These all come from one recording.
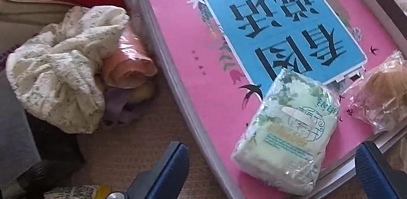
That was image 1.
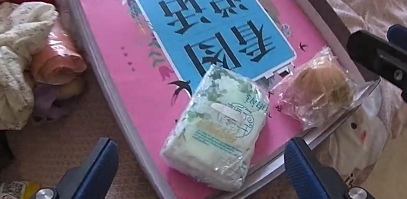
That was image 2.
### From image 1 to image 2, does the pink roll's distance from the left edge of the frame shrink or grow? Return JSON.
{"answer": "shrink"}

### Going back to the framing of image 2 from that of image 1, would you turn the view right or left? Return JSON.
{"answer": "right"}

